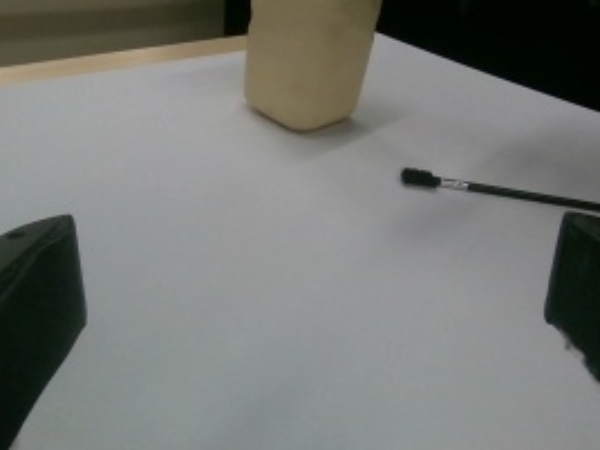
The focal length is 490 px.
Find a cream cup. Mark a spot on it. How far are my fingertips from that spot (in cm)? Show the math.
Where the fingertips would meet: pixel (308, 231), depth ≈ 11.4 cm
Cream cup: pixel (310, 50), depth ≈ 35.9 cm
Forward = object depth − fingertip depth = 35.9 − 11.4 = 24.5 cm
Right of the fingertips ≈ 2.2 cm
Down from the fingertips ≈ -11.8 cm
Total distance = √(forward² + right² + down²) = √(24.5² + 2.2² + (-11.8)²) = 27.3 cm
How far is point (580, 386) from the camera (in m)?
0.221
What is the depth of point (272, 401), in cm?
19.6
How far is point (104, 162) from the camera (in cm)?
32.9
